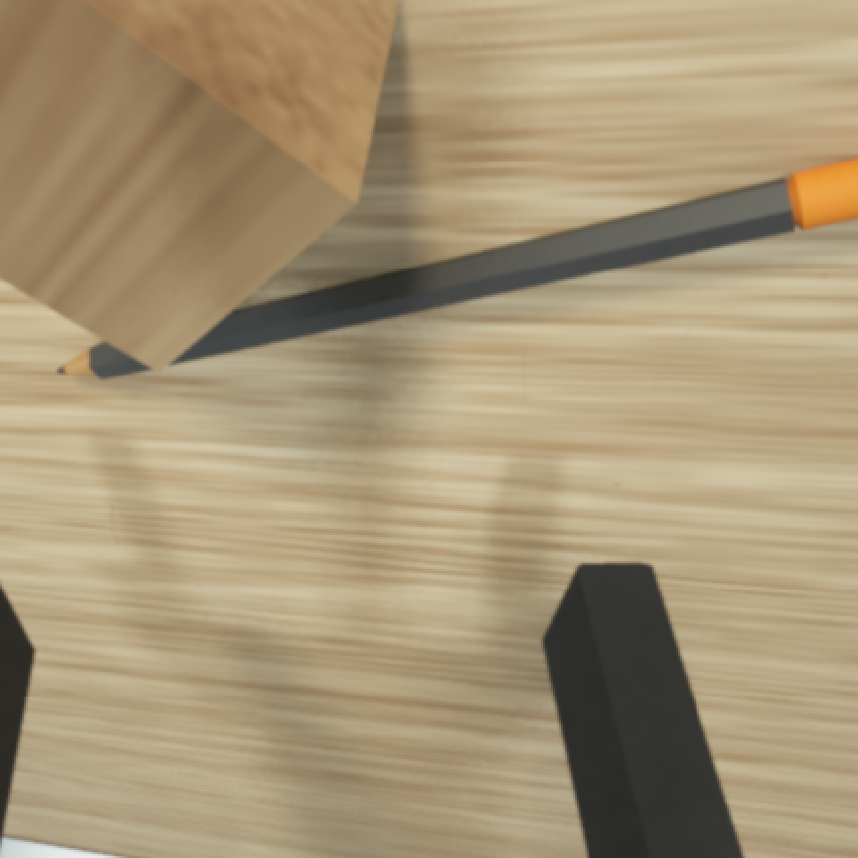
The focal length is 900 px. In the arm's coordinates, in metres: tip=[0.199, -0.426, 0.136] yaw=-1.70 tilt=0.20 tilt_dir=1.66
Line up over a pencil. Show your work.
Pencil: pixel (559, 256)
Where the gripper would land: (342, 333)
Error right in the image ≈ 0.031 m
Error up in the image ≈ 0.030 m
Image right, in the arm's axes = (cos(yaw), sin(yaw)) = (cos(-1.70), sin(-1.70)) = (-0.129, -0.992)
Image up, in the arm's axes = (-sin(yaw), cos(yaw)) = (0.992, -0.129)
Move = error right × image right + error up × image up = 0.031 × (-0.129, -0.992) + 0.030 × (0.992, -0.129) = (0.026, -0.035) m
Target = tip + move = (0.199, -0.426) + (0.026, -0.035) = (0.225, -0.461) m
Length of the move = √(0.026² + (-0.035)²) = 0.044 m
Lined up to begin with (within 0.02 m)? 0.044 ≥ 0.02, so no
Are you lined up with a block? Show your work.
Block: pixel (153, 100)
Where the gripper would land: (342, 333)
Error right in the image ≈ -0.014 m
Error up in the image ≈ 0.073 m
Image right, in the arm's axes = (cos(yaw), sin(yaw)) = (cos(-1.70), sin(-1.70)) = (-0.129, -0.992)
Image up, in the arm's axes = (-sin(yaw), cos(yaw)) = (0.992, -0.129)
Move = error right × image right + error up × image up = -0.014 × (-0.129, -0.992) + 0.073 × (0.992, -0.129) = (0.074, 0.004) m
Target = tip + move = (0.199, -0.426) + (0.074, 0.004) = (0.273, -0.422) m
Length of the move = √(0.074² + 0.004²) = 0.074 m
Lined up (within 0.02 m)? 0.074 ≥ 0.02, so no
